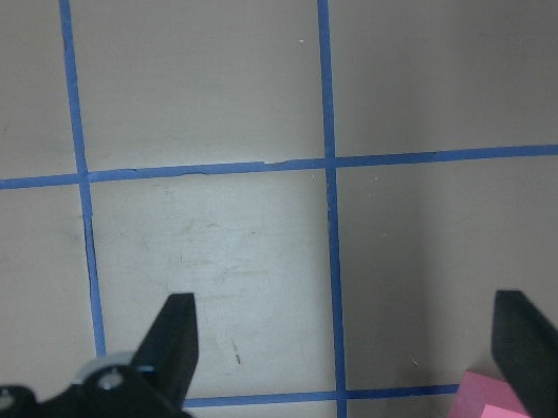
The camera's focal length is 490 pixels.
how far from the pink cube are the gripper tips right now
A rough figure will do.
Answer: 35 cm
